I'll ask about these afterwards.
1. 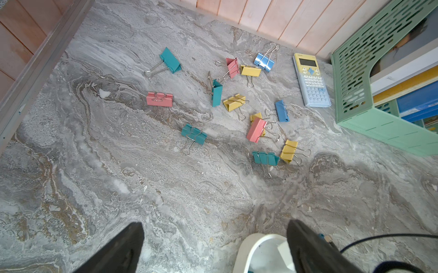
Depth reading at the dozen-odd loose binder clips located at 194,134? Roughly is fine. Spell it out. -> twelve inches
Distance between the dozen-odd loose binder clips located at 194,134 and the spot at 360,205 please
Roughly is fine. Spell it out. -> seventeen inches
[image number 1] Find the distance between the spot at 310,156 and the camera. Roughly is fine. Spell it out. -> fifteen inches
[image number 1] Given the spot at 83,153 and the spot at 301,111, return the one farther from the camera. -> the spot at 301,111
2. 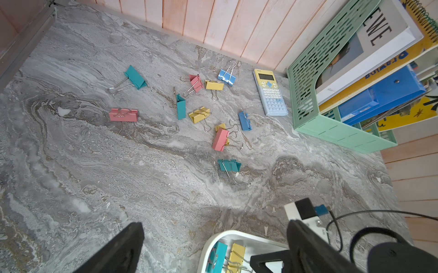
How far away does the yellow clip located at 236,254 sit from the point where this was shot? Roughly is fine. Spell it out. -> eleven inches
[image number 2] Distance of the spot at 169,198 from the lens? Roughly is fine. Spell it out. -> twelve inches
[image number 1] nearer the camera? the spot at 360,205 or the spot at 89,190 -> the spot at 89,190
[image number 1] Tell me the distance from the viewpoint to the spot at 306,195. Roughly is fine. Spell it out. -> fourteen inches
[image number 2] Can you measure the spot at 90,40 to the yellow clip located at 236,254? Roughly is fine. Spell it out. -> twenty-two inches
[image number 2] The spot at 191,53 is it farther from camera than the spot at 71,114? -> yep
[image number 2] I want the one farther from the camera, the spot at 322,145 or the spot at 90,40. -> the spot at 322,145
